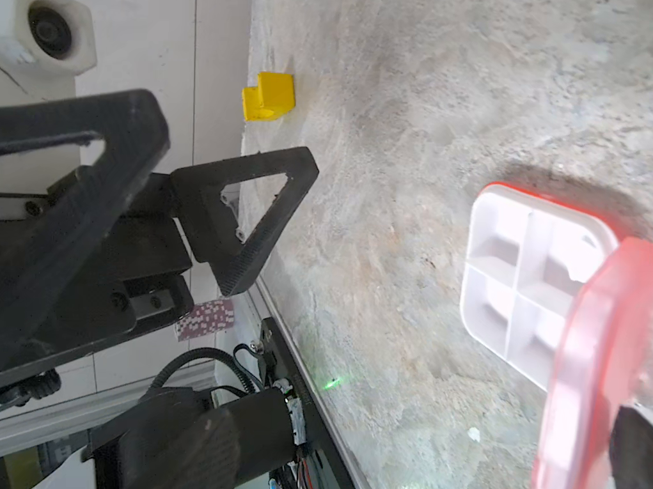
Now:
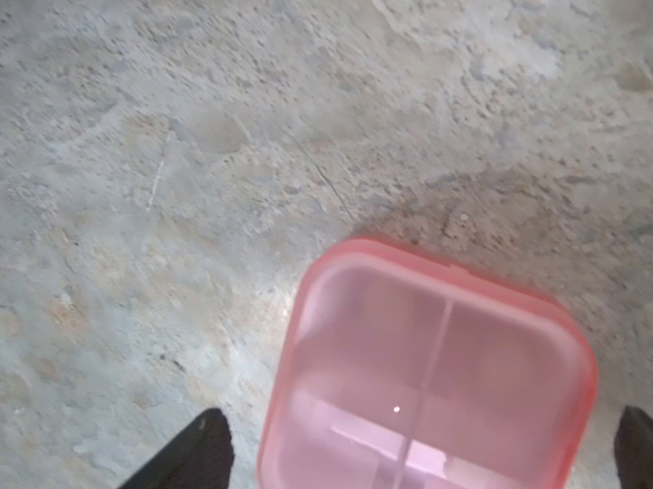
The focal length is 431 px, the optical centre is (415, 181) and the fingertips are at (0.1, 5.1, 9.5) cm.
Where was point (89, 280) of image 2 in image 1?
[399, 219]
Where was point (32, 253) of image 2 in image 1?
[380, 207]
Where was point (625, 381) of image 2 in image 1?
out of view
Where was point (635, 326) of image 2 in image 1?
out of view
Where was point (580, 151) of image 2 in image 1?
[629, 109]
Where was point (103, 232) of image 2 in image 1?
[403, 194]
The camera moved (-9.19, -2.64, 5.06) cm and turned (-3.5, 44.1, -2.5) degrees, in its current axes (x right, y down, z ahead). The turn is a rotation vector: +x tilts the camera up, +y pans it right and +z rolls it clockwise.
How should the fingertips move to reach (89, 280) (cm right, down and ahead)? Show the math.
In image 1: (399, 219)
Lens distortion: small
Corrected for the turn = (399, 219) rotated by (3.5, -44.1, 2.5) degrees = (-36, 191)
Shift in x = -36 − 89 = -125 px
Pixels from centre = -36 − 415 = -451 px
Depth = (focal length × move right − pixels from centre × move ahead) ÷ shift = (431 × (-9.19) − (-451) × 5.06) ÷ (-125) = (-3960.89 − (-2282.06)) ÷ (-125) = -1678.83 ÷ (-125) = 13.4 cm
Right of the camera ≈ -10.1 cm
Down from the camera ≈ 2.8 cm
From the fingertips = (right, down, depth) − fingertips = (-10.1, 2.8, 13.4) − (0.1, 5.1, 9.5) = (-10.2, -2.3, 3.9) cm
Between the fingers? no
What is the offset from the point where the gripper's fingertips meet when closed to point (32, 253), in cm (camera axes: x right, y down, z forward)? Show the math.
In image 1: (380, 207)
Lens distortion: small
Corrected for the turn = (380, 207) rotated by (3.5, -44.1, 2.5) degrees = (-77, 173)
Shift in x = -77 − 32 = -109 px
Pixels from centre = -77 − 415 = -492 px
Depth = (focal length × move right − pixels from centre × move ahead) ÷ shift = (431 × (-9.19) − (-492) × 5.06) ÷ (-109) = (-3960.89 − (-2489.52)) ÷ (-109) = -1471.37 ÷ (-109) = 13.5 cm
Right of the camera ≈ -12.0 cm
Down from the camera ≈ 2.1 cm
From the fingertips = (right, down, depth) − fingertips = (-12.0, 2.1, 13.5) − (0.1, 5.1, 9.5) = (-12.1, -3.0, 4.0) cm
Between the fingers? no
